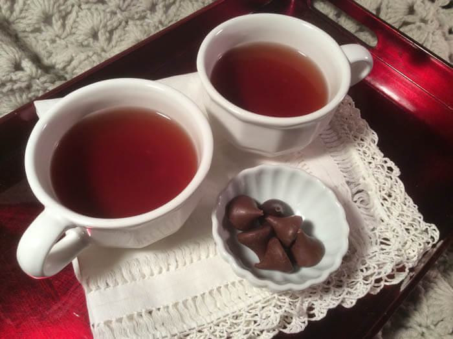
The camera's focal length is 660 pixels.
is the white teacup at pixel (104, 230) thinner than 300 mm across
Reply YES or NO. YES
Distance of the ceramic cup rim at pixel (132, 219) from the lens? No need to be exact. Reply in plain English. The distance between the lens and the ceramic cup rim at pixel (132, 219) is 324 mm.
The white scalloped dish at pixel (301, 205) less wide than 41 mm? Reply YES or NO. NO
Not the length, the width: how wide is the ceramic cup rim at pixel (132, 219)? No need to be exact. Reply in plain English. Side to side, the width of the ceramic cup rim at pixel (132, 219) is about 98 mm.
